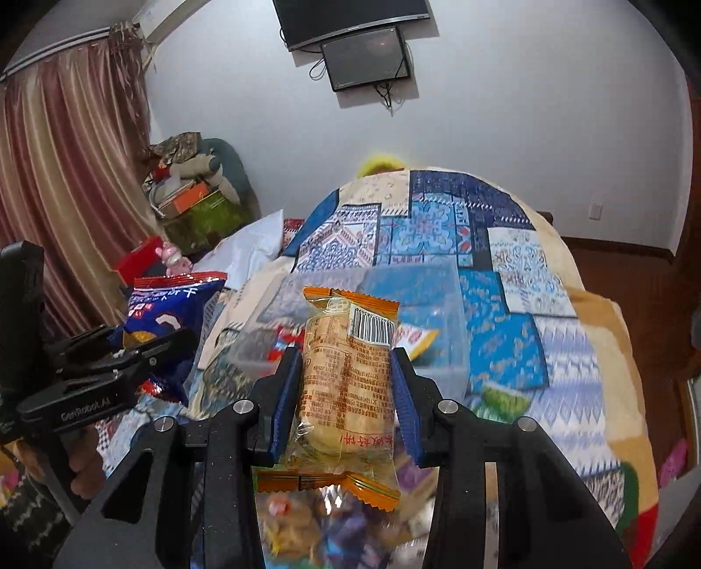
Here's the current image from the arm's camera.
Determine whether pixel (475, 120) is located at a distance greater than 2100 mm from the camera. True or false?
False.
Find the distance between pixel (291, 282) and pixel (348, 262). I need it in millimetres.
~122 mm
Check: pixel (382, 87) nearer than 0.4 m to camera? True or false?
False.
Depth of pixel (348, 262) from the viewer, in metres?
Somewhere near 0.552 m.
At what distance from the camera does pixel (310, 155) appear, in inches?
Estimated at 56.1 in.
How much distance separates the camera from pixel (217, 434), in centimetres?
Close to 6.3 cm.
